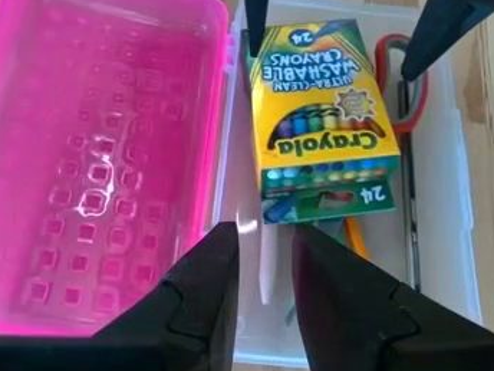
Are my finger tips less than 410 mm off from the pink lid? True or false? True
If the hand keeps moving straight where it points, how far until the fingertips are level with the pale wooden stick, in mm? Roughly 124 mm
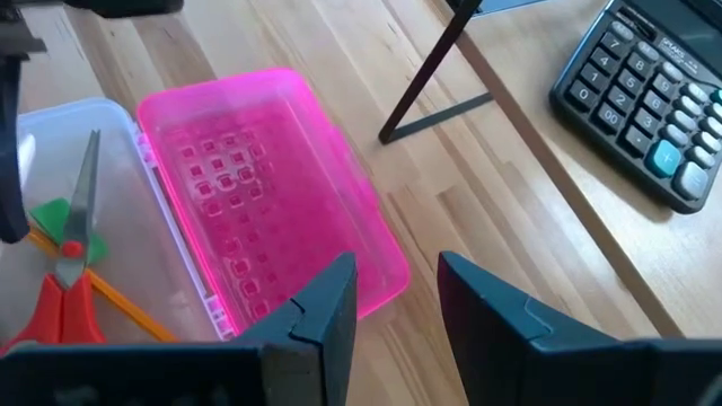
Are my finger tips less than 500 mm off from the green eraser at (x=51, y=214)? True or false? True
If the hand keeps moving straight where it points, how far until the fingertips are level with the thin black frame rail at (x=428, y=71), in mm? Roughly 192 mm
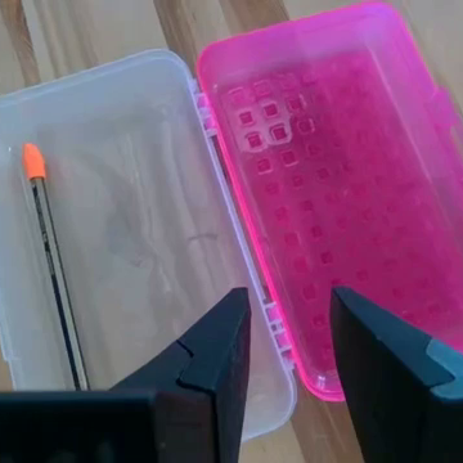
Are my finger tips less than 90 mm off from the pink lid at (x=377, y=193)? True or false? False
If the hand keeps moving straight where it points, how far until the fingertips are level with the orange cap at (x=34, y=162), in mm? Roughly 161 mm
